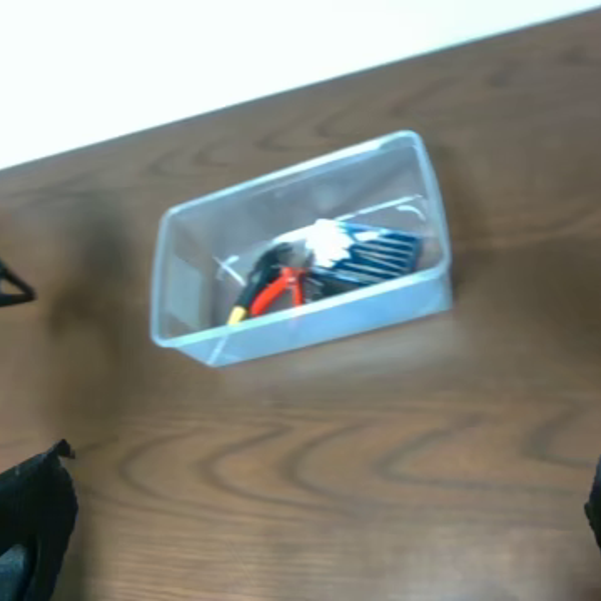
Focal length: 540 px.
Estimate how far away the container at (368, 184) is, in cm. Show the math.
Real size ≈ 19.8 cm
Edge pixels: (272, 175), (316, 343)
Apparent size = √((316 - 272)² + (343 - 175)²) = 174 px
Depth = focal length × real size / apparent size = 540 × 19.8 / 174 = 61.4 cm
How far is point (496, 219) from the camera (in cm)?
59.9
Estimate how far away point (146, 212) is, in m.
0.819
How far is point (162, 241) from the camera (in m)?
0.622
